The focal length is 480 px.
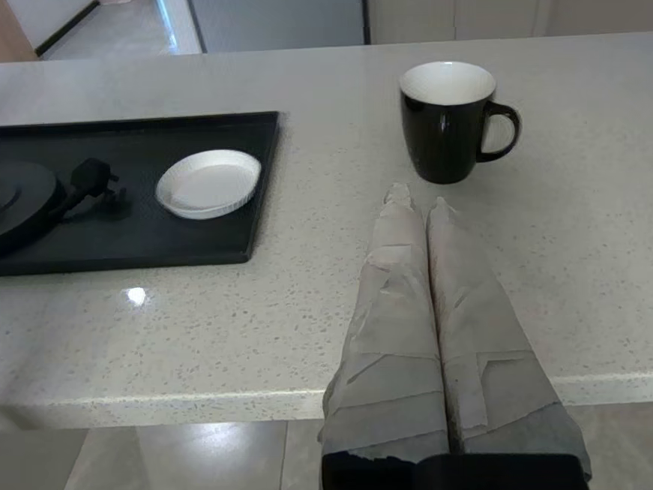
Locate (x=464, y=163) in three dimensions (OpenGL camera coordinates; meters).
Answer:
(0.134, 0.079, -0.457)

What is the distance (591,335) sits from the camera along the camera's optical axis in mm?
335

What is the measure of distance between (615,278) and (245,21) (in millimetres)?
1743

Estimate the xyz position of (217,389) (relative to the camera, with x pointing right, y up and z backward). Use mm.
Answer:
(-75, -100, -342)

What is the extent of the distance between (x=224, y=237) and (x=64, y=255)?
5.60 inches

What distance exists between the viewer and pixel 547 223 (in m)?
0.412

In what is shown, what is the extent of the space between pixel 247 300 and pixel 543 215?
0.272 metres

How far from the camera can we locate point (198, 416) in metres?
0.352

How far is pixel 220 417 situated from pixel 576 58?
2.127 ft

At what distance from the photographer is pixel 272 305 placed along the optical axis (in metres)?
0.388

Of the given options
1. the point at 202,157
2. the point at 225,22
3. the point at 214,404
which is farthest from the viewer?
the point at 225,22

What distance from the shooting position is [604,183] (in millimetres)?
444

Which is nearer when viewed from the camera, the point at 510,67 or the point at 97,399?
the point at 97,399

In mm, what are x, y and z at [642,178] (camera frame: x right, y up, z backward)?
(314, 67, -445)

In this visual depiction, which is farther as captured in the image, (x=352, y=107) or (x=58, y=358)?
(x=352, y=107)

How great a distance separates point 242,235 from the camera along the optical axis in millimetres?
445

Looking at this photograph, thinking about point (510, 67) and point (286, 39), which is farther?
point (286, 39)

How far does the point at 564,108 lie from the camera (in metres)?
0.549

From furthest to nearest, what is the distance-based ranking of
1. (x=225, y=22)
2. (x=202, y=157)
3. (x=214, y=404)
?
1. (x=225, y=22)
2. (x=202, y=157)
3. (x=214, y=404)

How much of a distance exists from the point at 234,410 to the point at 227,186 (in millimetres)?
232

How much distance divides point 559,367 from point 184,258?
310 millimetres

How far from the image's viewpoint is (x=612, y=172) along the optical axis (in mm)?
454

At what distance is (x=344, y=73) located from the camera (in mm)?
645
